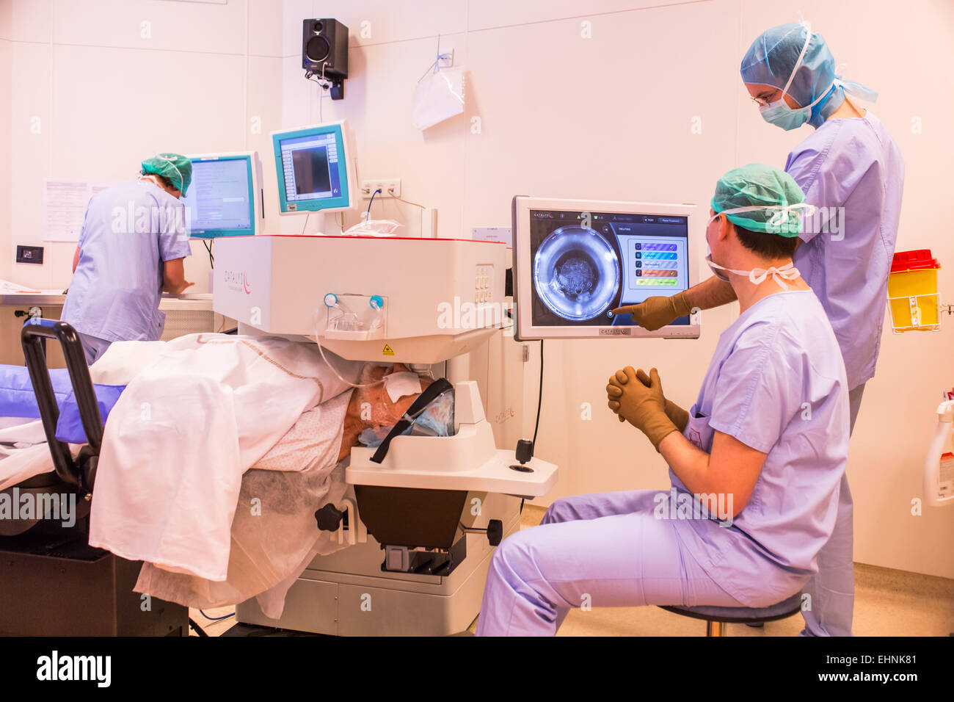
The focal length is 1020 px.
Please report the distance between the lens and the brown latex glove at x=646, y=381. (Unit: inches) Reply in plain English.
In camera coordinates, the brown latex glove at x=646, y=381 has a depth of 87.9 inches.

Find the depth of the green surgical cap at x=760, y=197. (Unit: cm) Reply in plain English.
Looking through the camera, the green surgical cap at x=760, y=197 is about 207.3 centimeters away.

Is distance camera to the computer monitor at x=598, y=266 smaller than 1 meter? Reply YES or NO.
NO

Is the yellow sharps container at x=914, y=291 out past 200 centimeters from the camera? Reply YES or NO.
YES

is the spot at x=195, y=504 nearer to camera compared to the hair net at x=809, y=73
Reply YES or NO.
YES

